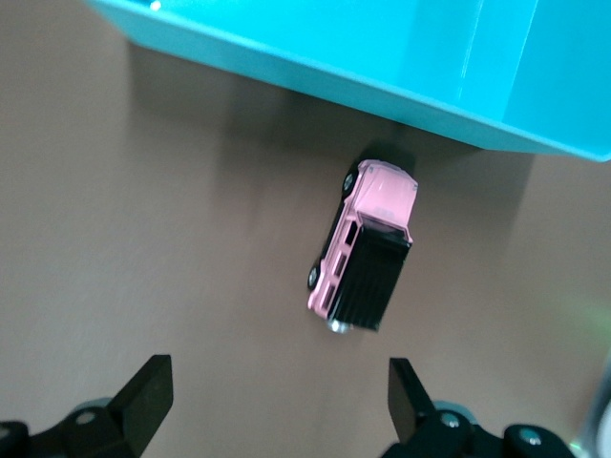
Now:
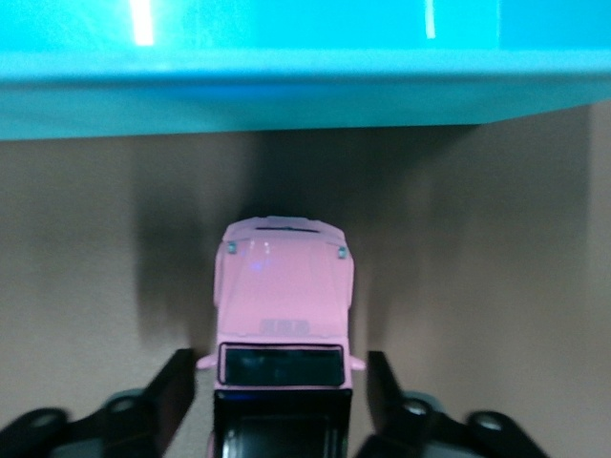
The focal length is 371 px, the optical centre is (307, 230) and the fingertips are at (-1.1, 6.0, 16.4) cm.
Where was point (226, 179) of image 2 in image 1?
[364, 136]
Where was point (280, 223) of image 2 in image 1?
[390, 166]
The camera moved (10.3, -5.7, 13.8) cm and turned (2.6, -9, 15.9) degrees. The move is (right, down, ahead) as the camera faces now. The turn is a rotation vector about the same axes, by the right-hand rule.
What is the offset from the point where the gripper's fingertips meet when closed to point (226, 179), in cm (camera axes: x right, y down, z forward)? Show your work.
In image 1: (364, 136)
Lens distortion: small
Without the rotation = (364, 136) rotated by (-2.6, 9, -15.9) degrees = (397, 131)
Shift in x = 397 - 226 = 171 px
Pixels from centre = 397 - 307 = 90 px
Depth = (focal length * move right - pixels from centre * move ahead) / shift = (371 * 10.3 - 90 * 13.8) / 171 = (3821.3 - 1242) / 171 = 2579.3 / 171 = 15.1 cm
Right of the camera = (x - centre x) * depth / focal length = (226 - 307) * 15.1 / 371 = -3.3 cm
Down from the camera = (y - centre y) * depth / focal length = (179 - 230) * 15.1 / 371 = -2.1 cm
From the fingertips = (right, down, depth) - fingertips = (-3.3, -2.1, 15.1) - (-1.1, 6.0, 16.4) = (-2.2, -8.1, -1.3) cm
Between the fingers? no
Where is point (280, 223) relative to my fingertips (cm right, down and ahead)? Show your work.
In image 1: (390, 166)
Lens distortion: small
Without the rotation = (390, 166) rotated by (-2.6, 9, -15.9) degrees = (433, 151)
Shift in x = 433 - 280 = 153 px
Pixels from centre = 433 - 307 = 126 px
Depth = (focal length * move right - pixels from centre * move ahead) / shift = (371 * 10.3 - 126 * 13.8) / 153 = (3821.3 - 1738.8) / 153 = 2082.5 / 153 = 13.6 cm
Right of the camera = (x - centre x) * depth / focal length = (280 - 307) * 13.6 / 371 = -1.0 cm
Down from the camera = (y - centre y) * depth / focal length = (223 - 230) * 13.6 / 371 = -0.3 cm
From the fingertips = (right, down, depth) - fingertips = (-1.0, -0.3, 13.6) - (-1.1, 6.0, 16.4) = (0.1, -6.3, -2.8) cm
Between the fingers? no
